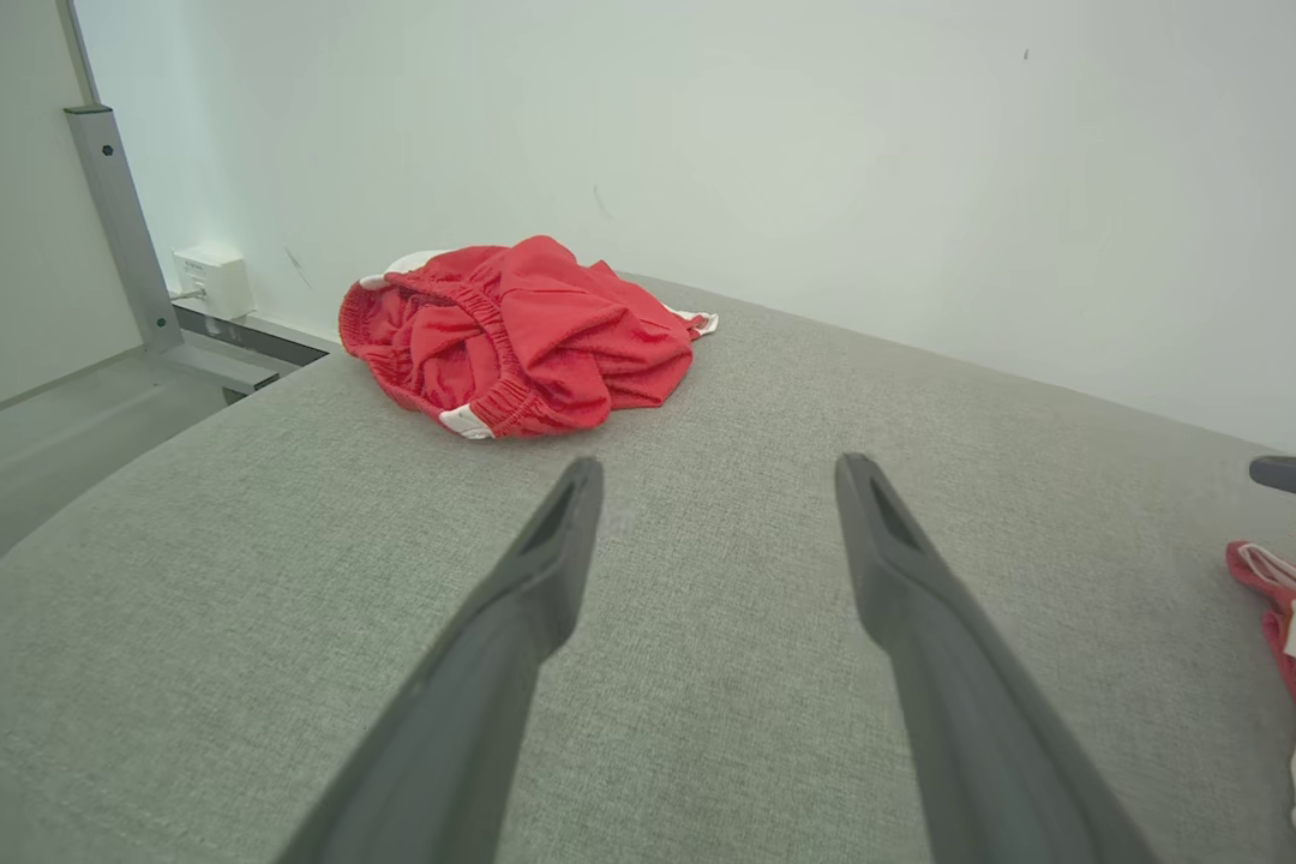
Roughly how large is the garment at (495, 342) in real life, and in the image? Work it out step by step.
Real size ≈ 21.8 cm
Opposite edges: (363, 360), (702, 314)
Size in pixels = sqrt((702 - 363)^2 + (360 - 314)^2) = 342 px
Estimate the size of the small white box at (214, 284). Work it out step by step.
Real size ≈ 9.3 cm
Opposite edges: (214, 248), (214, 316)
Size in pixels = 316 - 248 = 68 px
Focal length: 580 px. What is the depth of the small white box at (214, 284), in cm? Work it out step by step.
Depth = focal length * real size / size in pixels = 580 * 9.3 / 68 = 79.3 cm
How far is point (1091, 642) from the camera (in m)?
0.238
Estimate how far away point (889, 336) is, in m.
0.660
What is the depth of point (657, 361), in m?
0.322
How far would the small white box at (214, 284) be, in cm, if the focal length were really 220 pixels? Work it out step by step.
Depth = focal length * real size / size in pixels = 220 * 9.3 / 68 = 30.1 cm
